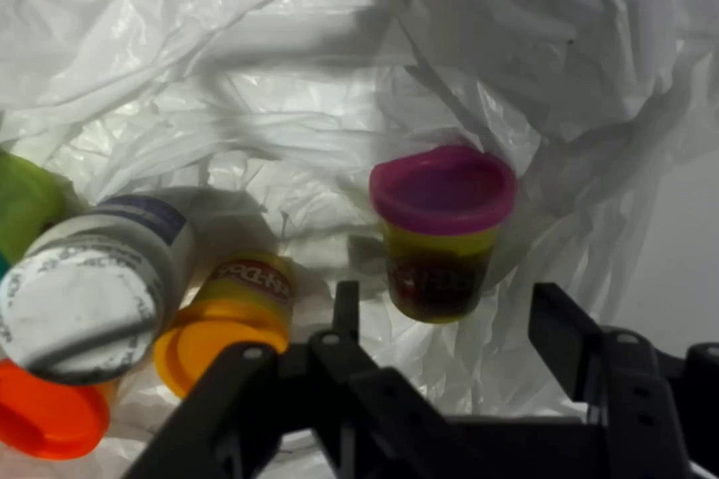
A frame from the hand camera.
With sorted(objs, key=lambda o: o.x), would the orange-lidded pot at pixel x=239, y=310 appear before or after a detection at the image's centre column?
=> before
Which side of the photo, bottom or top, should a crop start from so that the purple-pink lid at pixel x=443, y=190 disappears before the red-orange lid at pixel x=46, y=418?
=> top
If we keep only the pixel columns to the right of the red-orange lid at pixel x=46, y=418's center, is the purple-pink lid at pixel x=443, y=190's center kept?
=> yes
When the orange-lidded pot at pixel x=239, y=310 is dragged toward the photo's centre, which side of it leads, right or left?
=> right
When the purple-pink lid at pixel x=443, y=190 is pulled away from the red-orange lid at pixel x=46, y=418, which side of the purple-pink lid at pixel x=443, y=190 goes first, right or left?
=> right
